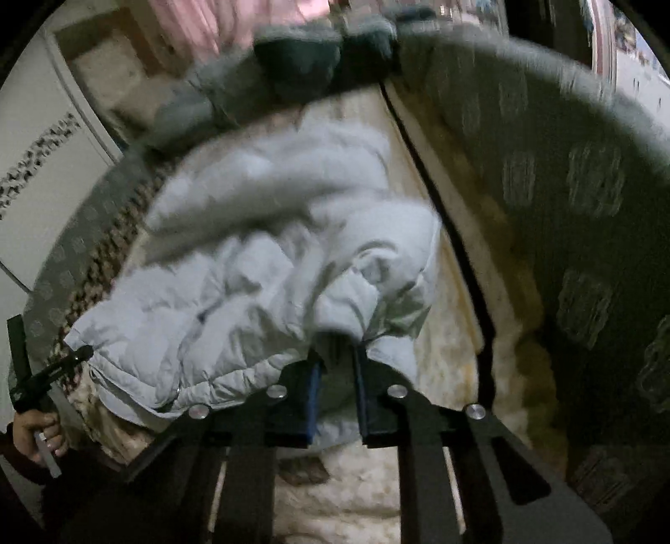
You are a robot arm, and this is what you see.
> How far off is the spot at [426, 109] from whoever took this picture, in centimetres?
50.6 centimetres
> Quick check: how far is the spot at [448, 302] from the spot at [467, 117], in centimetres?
34.0 centimetres
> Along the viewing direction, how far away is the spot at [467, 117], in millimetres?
350 millimetres
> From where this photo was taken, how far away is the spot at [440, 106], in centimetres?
45.9 centimetres
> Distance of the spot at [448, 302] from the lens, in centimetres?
26.1 centimetres
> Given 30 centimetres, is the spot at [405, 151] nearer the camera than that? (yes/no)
no
